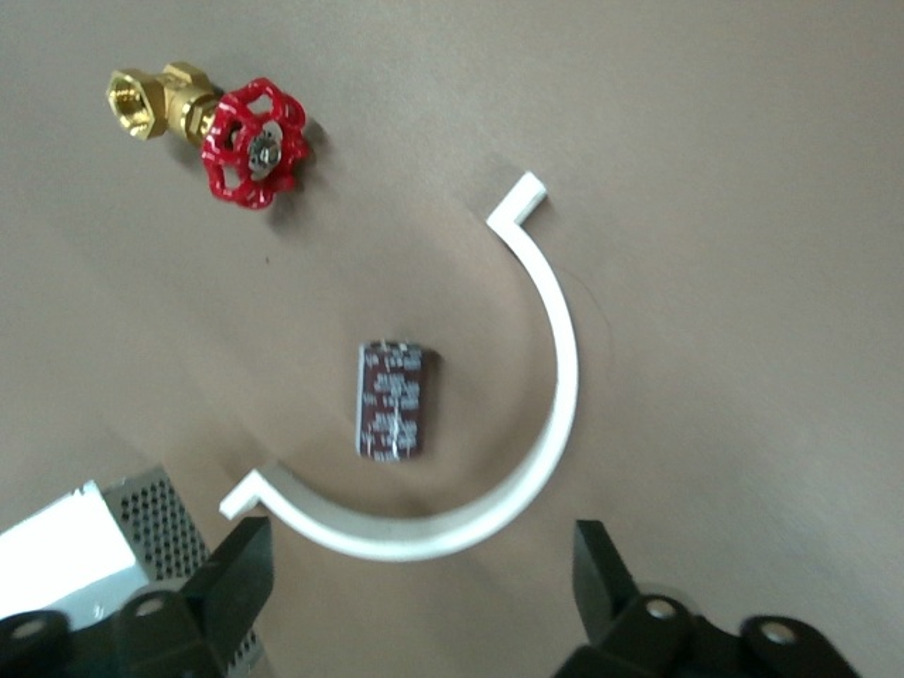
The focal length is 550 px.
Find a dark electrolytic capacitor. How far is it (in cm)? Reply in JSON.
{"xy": [390, 366], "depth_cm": 22.1}
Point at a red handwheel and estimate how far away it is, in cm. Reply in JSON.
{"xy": [252, 149], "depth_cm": 21.1}
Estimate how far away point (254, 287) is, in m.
0.256
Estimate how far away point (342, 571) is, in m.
0.265
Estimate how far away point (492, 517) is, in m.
0.228
